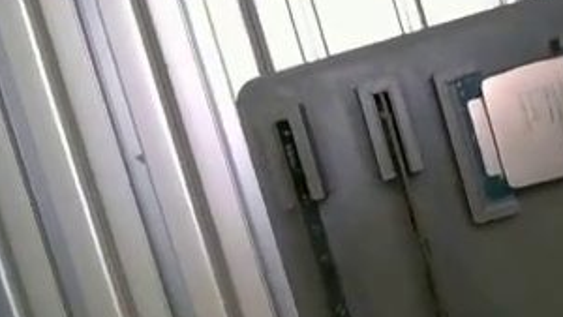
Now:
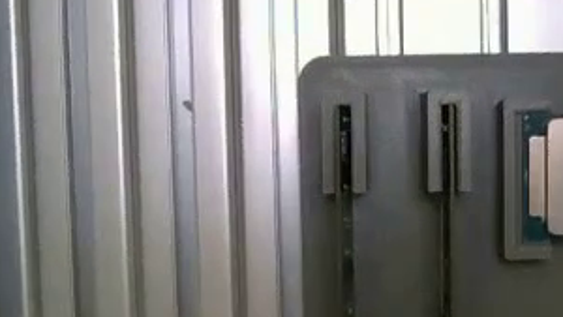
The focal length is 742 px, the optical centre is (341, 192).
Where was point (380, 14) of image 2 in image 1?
[297, 23]
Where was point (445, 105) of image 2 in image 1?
[376, 95]
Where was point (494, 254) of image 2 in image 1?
[465, 221]
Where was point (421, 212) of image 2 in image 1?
[386, 200]
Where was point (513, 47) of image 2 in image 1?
[431, 20]
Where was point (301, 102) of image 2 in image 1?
[244, 126]
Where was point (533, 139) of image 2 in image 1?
[471, 103]
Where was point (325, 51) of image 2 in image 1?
[255, 73]
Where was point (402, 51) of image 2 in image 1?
[327, 53]
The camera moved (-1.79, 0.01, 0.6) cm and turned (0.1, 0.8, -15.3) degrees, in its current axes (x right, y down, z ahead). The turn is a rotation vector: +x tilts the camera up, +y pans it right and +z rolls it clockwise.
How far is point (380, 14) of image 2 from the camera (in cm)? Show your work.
Match in image 1: (297, 23)
Lens distortion: small
With the camera's turn undone = (297, 23) rotated by (-0.1, -0.8, 15.3) degrees = (333, 17)
Disparity in x = 333 − 380 = -47 px
Pixels from centre = 333 − 341 = -8 px
Depth = (focal length × move right − pixels from centre × move ahead) ÷ disparity = (742 × (-1.79) − (-8) × 0.6) ÷ (-47) = (-1328.18 − (-4.8)) ÷ (-47) = -1323.38 ÷ (-47) = 28.2 cm
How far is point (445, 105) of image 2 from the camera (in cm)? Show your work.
Match in image 1: (376, 95)
Lens distortion: small
With the camera's turn undone = (376, 95) rotated by (-0.1, -0.8, 15.3) degrees = (390, 108)
Disparity in x = 390 − 445 = -55 px
Pixels from centre = 390 − 341 = 49 px
Depth = (focal length × move right − pixels from centre × move ahead) ÷ disparity = (742 × (-1.79) − 49 × 0.6) ÷ (-55) = (-1328.18 − 29.4) ÷ (-55) = -1357.58 ÷ (-55) = 24.7 cm
